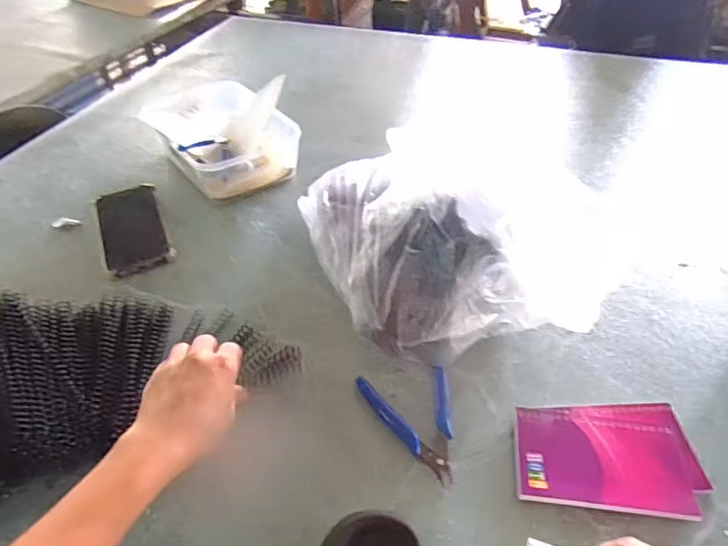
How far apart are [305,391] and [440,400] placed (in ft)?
0.414

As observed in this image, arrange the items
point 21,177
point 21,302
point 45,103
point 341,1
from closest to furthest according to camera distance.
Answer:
point 21,302 → point 21,177 → point 45,103 → point 341,1

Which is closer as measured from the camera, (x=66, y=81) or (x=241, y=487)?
(x=241, y=487)

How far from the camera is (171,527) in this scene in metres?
0.406

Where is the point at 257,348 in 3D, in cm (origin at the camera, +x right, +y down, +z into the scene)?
(-10.8, 7.6, 52.4)

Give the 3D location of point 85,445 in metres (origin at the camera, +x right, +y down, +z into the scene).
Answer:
(-0.228, 0.141, 0.423)

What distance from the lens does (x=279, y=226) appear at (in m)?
0.682

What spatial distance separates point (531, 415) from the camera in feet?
1.470

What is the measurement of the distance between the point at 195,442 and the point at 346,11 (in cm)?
235.3

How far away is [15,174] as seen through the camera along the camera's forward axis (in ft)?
2.654

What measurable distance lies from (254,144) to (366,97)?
34.3cm

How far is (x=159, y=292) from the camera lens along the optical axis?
0.580m

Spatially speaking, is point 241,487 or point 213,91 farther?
point 213,91

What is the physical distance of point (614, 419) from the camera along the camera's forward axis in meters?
0.446

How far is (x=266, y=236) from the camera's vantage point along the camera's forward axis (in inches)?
26.21

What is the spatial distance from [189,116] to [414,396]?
0.617 m

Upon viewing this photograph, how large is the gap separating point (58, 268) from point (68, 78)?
1.102 m

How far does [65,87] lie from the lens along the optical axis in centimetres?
146.7

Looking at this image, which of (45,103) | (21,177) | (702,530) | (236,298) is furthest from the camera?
(45,103)

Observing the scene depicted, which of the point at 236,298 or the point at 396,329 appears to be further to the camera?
the point at 236,298

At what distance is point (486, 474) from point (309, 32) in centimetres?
116.4

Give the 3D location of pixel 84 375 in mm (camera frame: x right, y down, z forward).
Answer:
(-246, 90, 454)

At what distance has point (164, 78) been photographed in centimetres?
111.8
